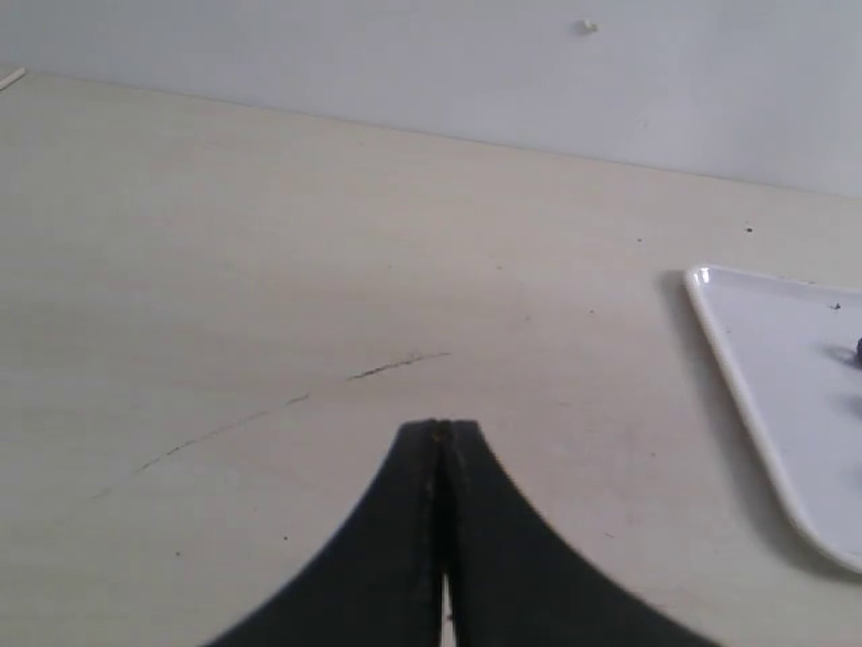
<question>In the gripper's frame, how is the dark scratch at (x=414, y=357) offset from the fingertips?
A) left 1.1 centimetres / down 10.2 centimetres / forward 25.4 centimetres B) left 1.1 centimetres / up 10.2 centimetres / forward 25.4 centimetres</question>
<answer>A)</answer>
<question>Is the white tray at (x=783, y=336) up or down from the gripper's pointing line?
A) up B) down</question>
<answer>B)</answer>
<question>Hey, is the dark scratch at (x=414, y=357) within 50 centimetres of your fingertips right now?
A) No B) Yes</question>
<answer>B)</answer>
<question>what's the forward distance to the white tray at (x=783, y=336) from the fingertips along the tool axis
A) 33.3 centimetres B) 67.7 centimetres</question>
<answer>A)</answer>
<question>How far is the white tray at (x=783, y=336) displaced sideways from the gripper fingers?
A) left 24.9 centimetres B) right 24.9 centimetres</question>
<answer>B)</answer>
